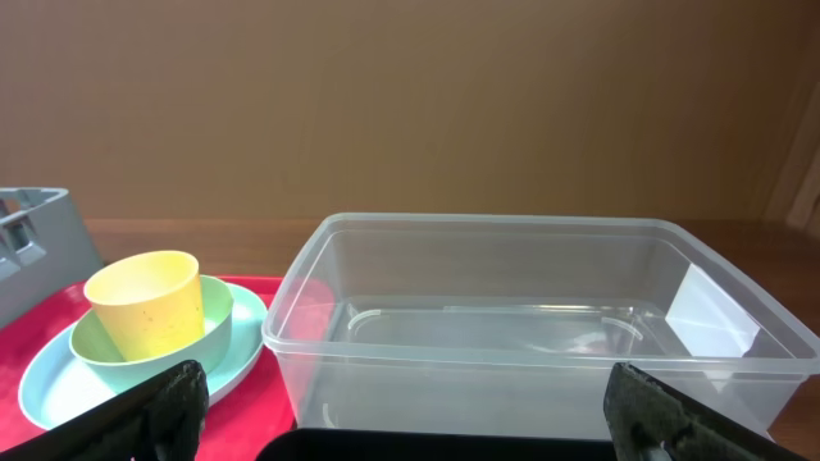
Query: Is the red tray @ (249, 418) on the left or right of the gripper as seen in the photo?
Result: Left
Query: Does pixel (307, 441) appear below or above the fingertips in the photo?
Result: Below
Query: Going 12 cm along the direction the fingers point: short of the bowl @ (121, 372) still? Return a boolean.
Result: True
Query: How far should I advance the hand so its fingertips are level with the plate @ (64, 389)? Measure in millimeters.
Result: About 167 mm
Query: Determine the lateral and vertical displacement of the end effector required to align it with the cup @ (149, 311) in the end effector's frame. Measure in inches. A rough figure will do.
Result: Left: 7 in, then down: 4 in
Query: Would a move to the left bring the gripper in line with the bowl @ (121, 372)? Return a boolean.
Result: True
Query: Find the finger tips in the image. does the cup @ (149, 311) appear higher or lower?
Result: Higher
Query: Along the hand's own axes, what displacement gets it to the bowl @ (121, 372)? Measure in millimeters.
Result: Left: 200 mm, then down: 139 mm, then forward: 147 mm
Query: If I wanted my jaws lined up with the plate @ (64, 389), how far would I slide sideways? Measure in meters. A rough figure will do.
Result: Left: 0.27 m
